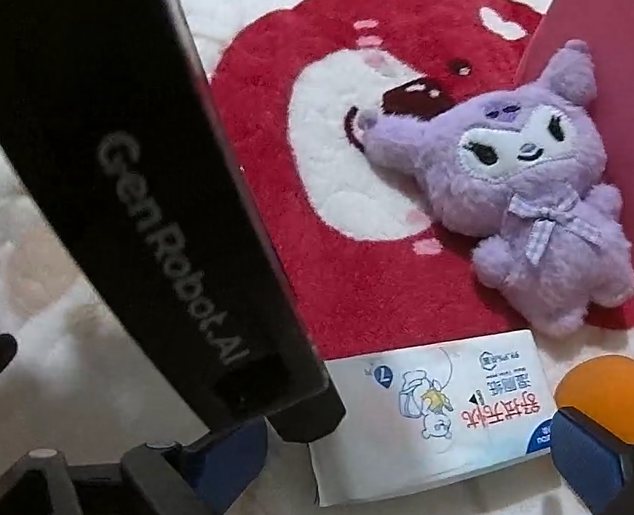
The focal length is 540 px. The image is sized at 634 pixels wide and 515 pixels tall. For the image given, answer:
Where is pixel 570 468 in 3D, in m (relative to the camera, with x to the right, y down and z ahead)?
(0.056, 0.048, 0.106)

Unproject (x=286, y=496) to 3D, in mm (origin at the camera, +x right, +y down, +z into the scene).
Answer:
(-11, 69, 147)

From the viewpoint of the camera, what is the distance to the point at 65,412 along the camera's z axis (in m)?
0.15

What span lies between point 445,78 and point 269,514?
0.21 meters

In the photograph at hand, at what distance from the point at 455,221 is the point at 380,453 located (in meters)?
0.10

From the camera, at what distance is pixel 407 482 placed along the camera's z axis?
138 mm

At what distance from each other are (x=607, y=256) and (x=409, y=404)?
0.09m

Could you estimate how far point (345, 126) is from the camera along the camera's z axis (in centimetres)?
23.1

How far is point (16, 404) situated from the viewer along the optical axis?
0.14m

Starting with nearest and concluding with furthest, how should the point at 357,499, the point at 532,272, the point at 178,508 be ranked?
the point at 178,508, the point at 357,499, the point at 532,272

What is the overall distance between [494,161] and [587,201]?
1.59 inches

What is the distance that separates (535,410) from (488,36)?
22.6 centimetres

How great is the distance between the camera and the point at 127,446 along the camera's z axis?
0.479 feet

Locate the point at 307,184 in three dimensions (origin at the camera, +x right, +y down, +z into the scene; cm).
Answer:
(-0.4, -2.8, 20.9)

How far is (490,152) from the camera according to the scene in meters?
0.19

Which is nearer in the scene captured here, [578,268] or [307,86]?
[578,268]

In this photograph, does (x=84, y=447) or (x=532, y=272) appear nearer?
(x=84, y=447)

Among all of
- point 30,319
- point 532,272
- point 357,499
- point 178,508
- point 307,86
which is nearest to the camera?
point 178,508

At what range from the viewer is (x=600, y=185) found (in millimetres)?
193

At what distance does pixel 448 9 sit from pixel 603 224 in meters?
0.18

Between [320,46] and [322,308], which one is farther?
[320,46]

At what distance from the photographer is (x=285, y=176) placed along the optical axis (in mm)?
209

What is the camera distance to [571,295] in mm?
179
